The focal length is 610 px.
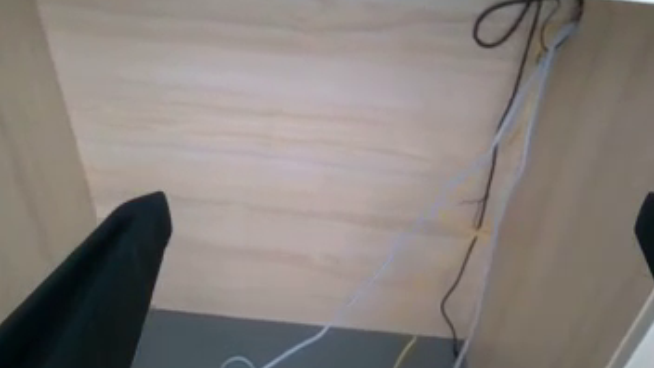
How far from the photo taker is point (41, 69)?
0.905 m

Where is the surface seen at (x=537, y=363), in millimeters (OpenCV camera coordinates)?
(263, 225, 743)

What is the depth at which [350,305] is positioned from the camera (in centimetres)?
119.6

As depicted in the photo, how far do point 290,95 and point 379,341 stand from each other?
53.8 cm

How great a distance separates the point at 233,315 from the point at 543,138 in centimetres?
71.0

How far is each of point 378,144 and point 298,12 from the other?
23.2cm

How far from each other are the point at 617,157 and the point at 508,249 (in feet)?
1.293

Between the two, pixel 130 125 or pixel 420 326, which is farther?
pixel 420 326

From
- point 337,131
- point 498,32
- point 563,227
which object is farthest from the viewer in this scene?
point 337,131

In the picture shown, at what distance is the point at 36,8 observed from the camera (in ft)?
2.882

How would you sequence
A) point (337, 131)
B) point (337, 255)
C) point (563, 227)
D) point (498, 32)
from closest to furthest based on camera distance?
point (563, 227), point (498, 32), point (337, 131), point (337, 255)

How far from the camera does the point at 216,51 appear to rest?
2.935 feet

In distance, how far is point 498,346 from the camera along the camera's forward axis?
0.939 m

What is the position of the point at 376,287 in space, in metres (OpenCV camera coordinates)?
(0.093, 0.198, 1.154)

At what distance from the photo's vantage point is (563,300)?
681 mm

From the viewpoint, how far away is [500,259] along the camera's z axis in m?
0.992

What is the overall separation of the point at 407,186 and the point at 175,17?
16.75 inches

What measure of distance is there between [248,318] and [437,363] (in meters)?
0.385

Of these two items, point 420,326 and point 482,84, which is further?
point 420,326

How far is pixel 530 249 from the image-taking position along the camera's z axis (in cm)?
84.0

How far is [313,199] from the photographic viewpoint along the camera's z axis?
3.410 feet

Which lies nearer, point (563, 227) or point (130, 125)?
point (563, 227)

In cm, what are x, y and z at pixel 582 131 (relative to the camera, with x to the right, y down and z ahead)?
(29.0, -5.9, 69.6)
